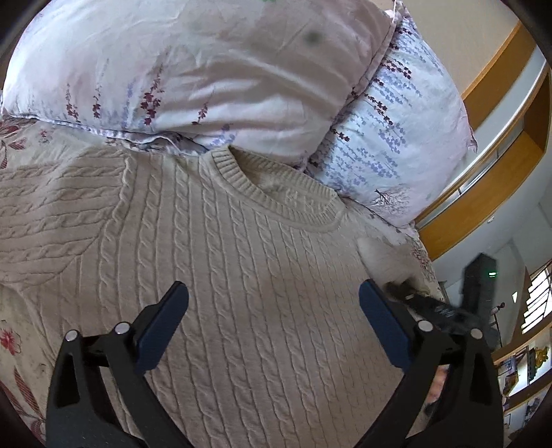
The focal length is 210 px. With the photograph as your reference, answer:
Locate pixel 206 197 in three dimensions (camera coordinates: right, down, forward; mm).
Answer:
(-68, -28, 204)

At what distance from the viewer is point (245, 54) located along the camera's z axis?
0.15 meters

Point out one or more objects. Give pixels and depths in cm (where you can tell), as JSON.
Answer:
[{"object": "pillows", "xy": [207, 69], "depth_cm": 14.9}, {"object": "bed", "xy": [21, 345]}, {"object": "ribbed collar", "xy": [276, 196], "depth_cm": 26.9}]

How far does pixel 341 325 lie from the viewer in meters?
0.20

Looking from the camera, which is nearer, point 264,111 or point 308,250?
point 264,111

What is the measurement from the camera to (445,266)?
4.724 ft

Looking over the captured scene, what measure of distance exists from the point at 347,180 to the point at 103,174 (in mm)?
346

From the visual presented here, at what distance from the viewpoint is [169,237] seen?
15.6 cm

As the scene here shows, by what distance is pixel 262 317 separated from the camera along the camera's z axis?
0.528ft

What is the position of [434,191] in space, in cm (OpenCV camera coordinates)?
(39.6, -8.4, 41.2)

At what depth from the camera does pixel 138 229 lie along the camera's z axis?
0.14m

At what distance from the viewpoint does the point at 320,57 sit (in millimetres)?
183

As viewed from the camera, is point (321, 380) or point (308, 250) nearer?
point (321, 380)

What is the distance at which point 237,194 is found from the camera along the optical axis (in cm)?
22.9

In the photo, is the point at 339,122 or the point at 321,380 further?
the point at 339,122

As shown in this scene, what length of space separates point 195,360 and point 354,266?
23.3 centimetres

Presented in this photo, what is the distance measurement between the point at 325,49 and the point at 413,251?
54.5 centimetres

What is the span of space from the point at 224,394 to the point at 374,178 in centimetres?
38.9
